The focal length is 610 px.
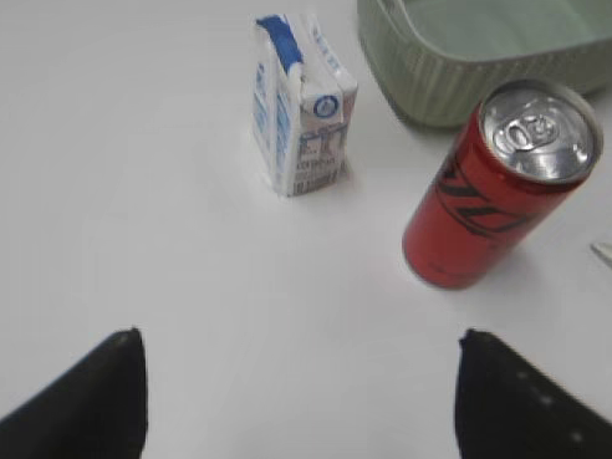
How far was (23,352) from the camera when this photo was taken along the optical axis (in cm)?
33.0

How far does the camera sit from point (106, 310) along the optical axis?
344 millimetres

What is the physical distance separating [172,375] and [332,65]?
0.606 feet

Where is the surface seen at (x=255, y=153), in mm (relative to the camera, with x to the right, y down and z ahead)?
(-33, -50, 397)

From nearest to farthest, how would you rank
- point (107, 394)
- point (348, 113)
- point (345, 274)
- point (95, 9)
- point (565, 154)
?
point (107, 394)
point (565, 154)
point (348, 113)
point (345, 274)
point (95, 9)

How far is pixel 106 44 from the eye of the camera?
42.0cm

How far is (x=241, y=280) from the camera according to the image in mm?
360

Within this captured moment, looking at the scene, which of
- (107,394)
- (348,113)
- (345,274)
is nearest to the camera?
(107,394)

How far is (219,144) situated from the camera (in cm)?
39.7

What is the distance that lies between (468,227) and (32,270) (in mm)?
241

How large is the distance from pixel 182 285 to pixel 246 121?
12.2 cm

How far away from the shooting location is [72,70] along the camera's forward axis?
407 mm

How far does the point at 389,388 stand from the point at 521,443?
0.861 feet

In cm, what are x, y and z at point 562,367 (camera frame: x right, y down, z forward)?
(15.3, 8.2, 37.2)

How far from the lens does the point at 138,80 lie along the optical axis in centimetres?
41.1

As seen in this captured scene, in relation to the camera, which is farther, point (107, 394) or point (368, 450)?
point (368, 450)

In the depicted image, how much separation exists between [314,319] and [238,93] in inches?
6.48

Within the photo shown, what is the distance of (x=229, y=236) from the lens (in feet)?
1.216

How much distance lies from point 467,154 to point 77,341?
227 millimetres

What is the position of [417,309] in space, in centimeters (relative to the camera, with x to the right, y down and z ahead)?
(6.6, 4.7, 36.7)

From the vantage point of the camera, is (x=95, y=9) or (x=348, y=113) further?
(x=95, y=9)

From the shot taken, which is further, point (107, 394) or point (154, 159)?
point (154, 159)

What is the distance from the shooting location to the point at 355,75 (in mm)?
433
